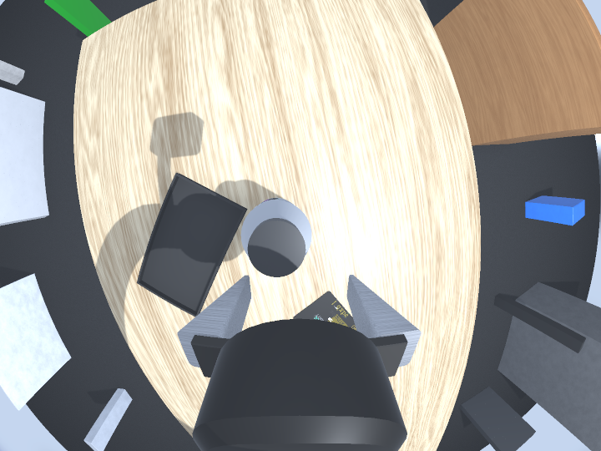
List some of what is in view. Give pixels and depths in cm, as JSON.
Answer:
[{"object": "tray", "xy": [189, 244], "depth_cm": 23.2}, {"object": "bottle", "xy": [276, 237], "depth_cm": 11.9}]

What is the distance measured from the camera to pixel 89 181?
0.688ft

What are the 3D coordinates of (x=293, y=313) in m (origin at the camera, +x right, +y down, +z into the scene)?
(-0.008, 0.101, 0.258)

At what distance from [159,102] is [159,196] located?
109mm

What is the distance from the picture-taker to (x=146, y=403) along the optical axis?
1.019 metres

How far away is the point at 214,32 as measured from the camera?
0.663ft

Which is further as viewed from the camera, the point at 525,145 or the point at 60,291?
the point at 525,145

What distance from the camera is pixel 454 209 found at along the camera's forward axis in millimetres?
263

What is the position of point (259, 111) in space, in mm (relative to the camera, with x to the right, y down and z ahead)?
(-43, -119, 224)

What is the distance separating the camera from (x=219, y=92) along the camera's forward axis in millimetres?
216

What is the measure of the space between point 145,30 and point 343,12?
0.262 m

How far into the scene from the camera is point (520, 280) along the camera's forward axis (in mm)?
1188

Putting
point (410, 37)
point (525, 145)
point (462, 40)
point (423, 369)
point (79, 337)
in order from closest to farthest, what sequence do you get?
point (410, 37), point (423, 369), point (462, 40), point (79, 337), point (525, 145)

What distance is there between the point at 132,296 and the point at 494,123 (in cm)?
136.1

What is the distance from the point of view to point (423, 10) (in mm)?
219

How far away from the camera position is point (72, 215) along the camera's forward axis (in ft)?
2.713

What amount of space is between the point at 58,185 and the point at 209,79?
135.2 cm

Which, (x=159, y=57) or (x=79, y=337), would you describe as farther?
(x=79, y=337)
